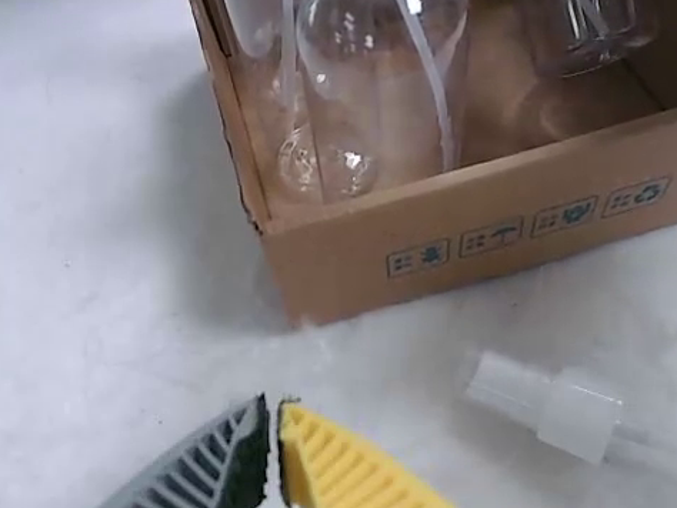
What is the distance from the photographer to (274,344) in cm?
27.0

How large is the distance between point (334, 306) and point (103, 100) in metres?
0.21

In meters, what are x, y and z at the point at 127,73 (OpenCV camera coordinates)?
(-0.126, -0.108, 0.388)

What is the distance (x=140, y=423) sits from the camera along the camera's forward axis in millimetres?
256

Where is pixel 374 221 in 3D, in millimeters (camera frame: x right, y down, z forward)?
(13, -11, 223)

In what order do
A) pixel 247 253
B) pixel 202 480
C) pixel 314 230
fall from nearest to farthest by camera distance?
pixel 202 480 < pixel 314 230 < pixel 247 253

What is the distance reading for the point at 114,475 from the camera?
0.24 m

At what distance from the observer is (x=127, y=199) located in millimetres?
329

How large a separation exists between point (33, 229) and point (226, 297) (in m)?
0.12

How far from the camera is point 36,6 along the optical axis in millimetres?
439

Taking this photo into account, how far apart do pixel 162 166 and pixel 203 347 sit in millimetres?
115

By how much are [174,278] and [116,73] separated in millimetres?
162

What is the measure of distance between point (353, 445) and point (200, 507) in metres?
0.03

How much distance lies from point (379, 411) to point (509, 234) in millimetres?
85

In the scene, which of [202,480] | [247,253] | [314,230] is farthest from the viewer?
[247,253]

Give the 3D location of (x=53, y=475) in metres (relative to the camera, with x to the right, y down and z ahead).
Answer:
(-0.112, 0.088, 0.247)

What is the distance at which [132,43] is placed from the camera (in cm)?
40.4

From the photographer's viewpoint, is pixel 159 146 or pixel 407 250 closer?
pixel 407 250

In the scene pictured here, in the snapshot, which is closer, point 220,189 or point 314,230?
point 314,230

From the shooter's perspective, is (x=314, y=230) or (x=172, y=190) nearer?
(x=314, y=230)

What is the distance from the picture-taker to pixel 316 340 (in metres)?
0.27

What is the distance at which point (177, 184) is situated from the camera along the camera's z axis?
33.1 centimetres

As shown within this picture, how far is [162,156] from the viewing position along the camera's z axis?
0.34m
